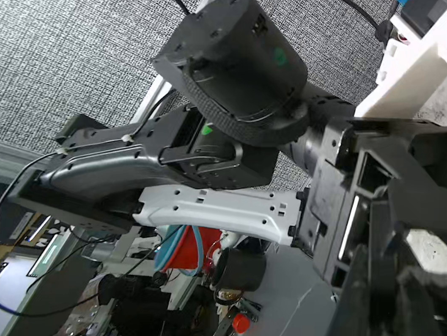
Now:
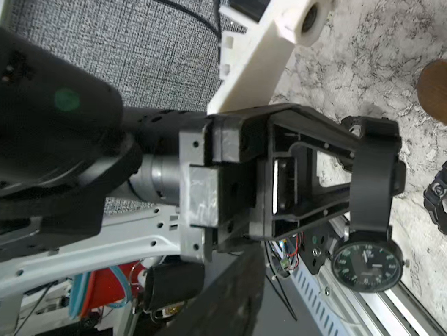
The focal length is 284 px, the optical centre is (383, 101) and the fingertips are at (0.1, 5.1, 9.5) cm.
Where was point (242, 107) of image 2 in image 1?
[390, 117]
